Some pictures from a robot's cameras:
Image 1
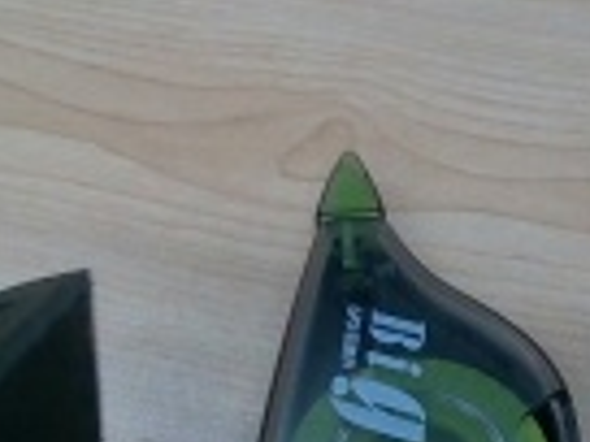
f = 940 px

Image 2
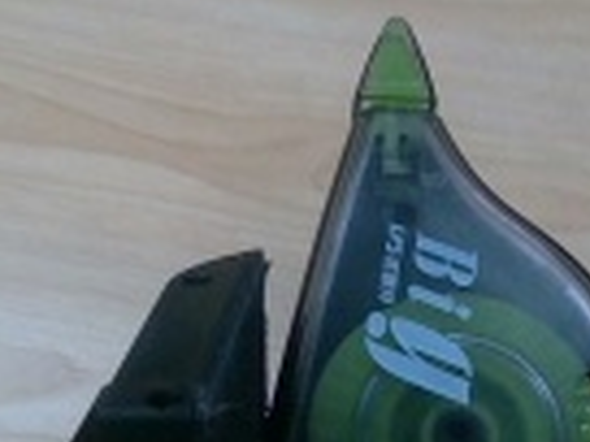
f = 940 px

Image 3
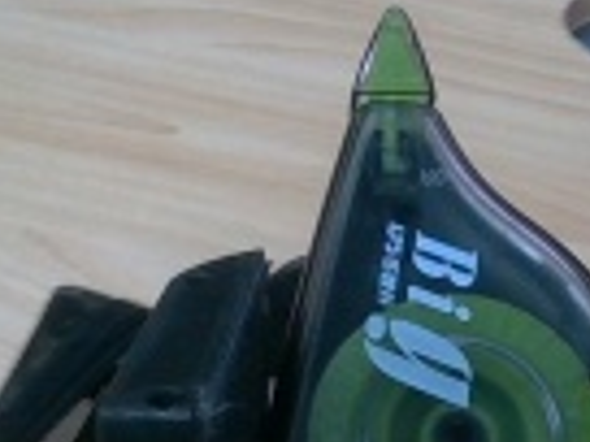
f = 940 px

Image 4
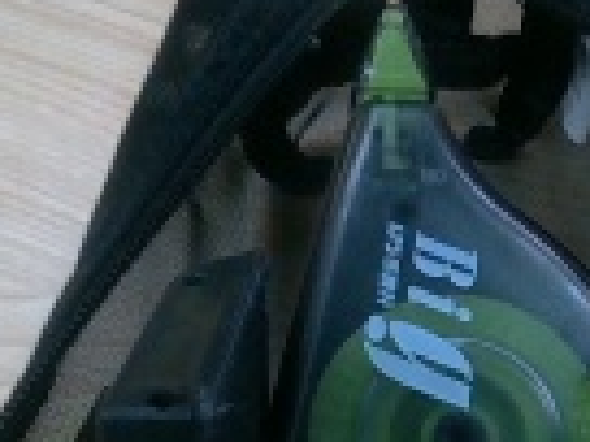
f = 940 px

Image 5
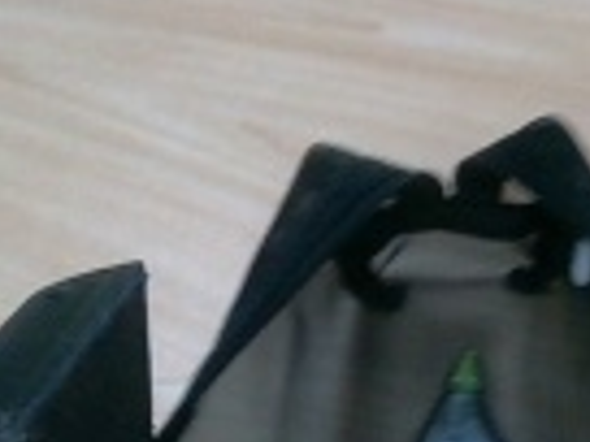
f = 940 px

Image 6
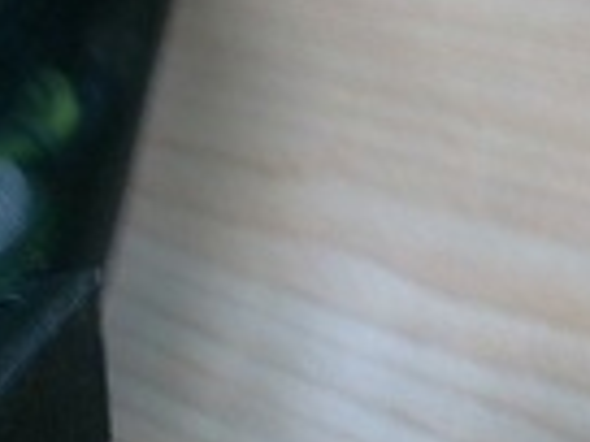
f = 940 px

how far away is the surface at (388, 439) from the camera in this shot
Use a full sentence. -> From the viewpoint of this photo, the surface at (388, 439) is 16.2 centimetres away.
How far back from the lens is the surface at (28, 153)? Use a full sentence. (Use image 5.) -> The surface at (28, 153) has a depth from the camera of 34.1 centimetres.
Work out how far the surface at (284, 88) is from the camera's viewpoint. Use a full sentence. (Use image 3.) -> The camera sees the surface at (284, 88) at a depth of 34.7 centimetres.
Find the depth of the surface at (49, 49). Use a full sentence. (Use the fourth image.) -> Judging by eye, the surface at (49, 49) is 23.4 centimetres from the camera.
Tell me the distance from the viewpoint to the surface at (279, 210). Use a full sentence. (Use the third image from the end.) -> The distance from the camera to the surface at (279, 210) is 20.0 centimetres.
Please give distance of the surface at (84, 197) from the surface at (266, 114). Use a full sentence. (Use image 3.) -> The distance separating the surface at (84, 197) and the surface at (266, 114) is roughly 6.9 centimetres.
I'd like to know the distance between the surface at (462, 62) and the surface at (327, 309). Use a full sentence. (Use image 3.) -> The surface at (327, 309) lies at a distance from the surface at (462, 62) of about 27.4 centimetres.
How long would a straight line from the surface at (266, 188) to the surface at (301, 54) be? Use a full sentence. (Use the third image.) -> The 3D distance between the surface at (266, 188) and the surface at (301, 54) comes to 7.0 centimetres.
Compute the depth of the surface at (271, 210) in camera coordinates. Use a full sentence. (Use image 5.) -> The z-distance from the camera to the surface at (271, 210) is 30.0 centimetres.
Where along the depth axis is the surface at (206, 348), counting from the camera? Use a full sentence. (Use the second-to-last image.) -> The z-distance from the camera to the surface at (206, 348) is 27.1 centimetres.
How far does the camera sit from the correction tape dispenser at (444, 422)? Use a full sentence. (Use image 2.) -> Measured from the camera, the correction tape dispenser at (444, 422) is 8.0 centimetres away.
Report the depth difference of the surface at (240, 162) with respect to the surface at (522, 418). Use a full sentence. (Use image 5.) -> Seen from the camera, the surface at (240, 162) lies further off than the surface at (522, 418) by about 8.0 centimetres.
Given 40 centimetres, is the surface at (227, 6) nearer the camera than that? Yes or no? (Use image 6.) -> yes
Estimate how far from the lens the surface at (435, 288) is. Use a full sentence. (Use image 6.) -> The surface at (435, 288) sits 18.1 centimetres from the camera.
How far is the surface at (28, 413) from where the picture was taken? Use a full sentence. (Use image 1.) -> The estimated depth of the surface at (28, 413) from the camera is 8.2 centimetres.
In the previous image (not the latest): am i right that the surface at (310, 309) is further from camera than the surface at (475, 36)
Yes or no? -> no
